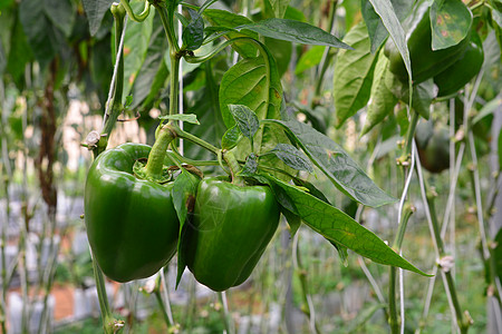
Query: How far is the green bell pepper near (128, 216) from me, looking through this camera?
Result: About 49.1 cm
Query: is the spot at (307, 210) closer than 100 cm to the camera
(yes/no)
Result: Yes
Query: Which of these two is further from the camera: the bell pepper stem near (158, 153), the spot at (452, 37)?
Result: The spot at (452, 37)
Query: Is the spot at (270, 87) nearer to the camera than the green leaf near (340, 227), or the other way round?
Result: The green leaf near (340, 227)
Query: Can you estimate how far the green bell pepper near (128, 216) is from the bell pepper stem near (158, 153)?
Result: About 4.8 cm
